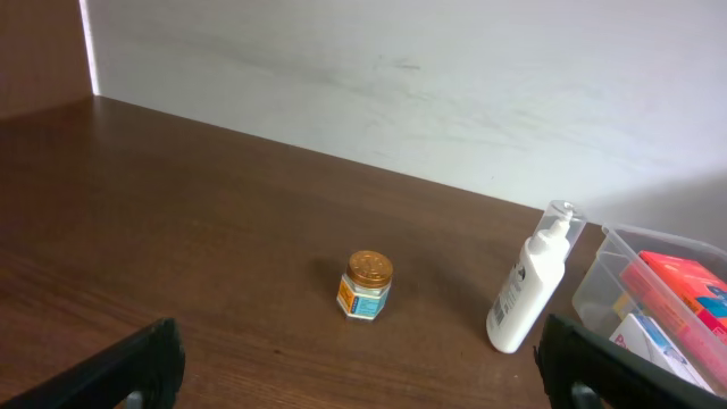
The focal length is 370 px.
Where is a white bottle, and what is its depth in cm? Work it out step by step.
Pixel: (536, 274)
Edge pixels: (512, 269), (553, 291)
Size in pixels = √((553 - 512)² + (291 - 269)²) = 47 px
Actual size ≈ 3.6 cm
Depth = focal length × actual size / size in pixels = 370 × 3.6 / 47 = 28.3 cm
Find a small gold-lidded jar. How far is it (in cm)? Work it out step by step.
Pixel: (365, 288)
Edge pixels: (354, 317), (375, 252)
Size in pixels = √((375 - 354)² + (317 - 252)²) = 68 px
Actual size ≈ 6.0 cm
Depth = focal length × actual size / size in pixels = 370 × 6.0 / 68 = 32.6 cm
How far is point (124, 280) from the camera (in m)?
0.316
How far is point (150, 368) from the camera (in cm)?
8.1
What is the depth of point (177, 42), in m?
0.600
